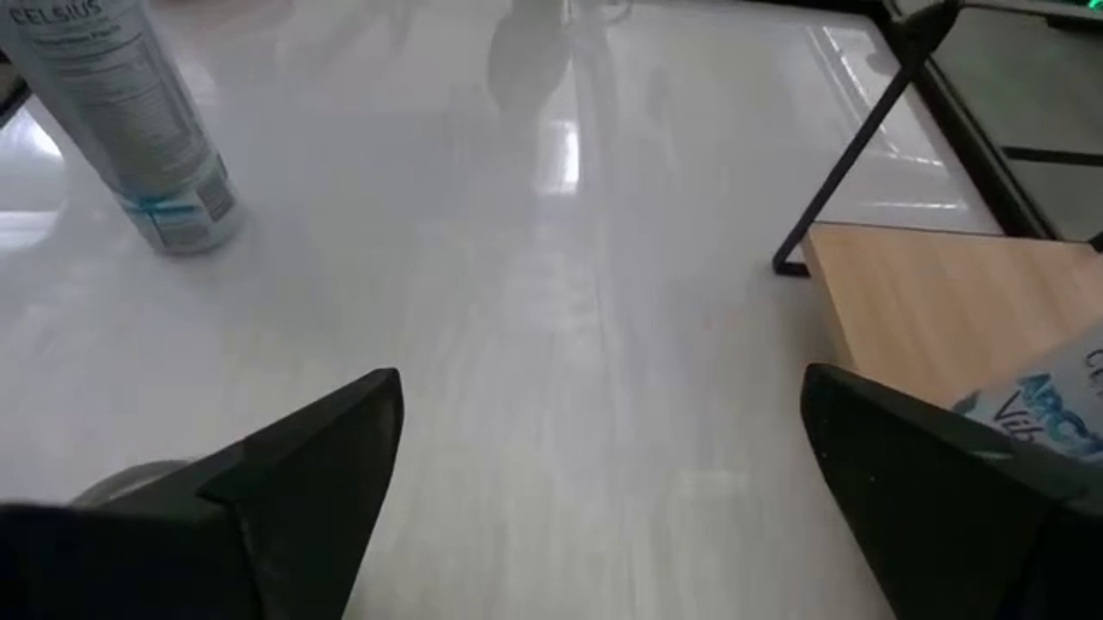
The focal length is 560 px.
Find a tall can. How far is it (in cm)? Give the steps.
Location: (130, 121)
Endpoints: (76, 148), (177, 73)
Apparent size = sqrt((177 - 76)**2 + (148 - 73)**2) = 126 px
Actual size ~ 6.0 cm
Distance = focal length * actual size / apparent size = 560 * 6.0 / 126 = 26.7 cm
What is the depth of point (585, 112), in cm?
45.9
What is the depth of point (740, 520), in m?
0.28
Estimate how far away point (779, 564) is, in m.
0.27
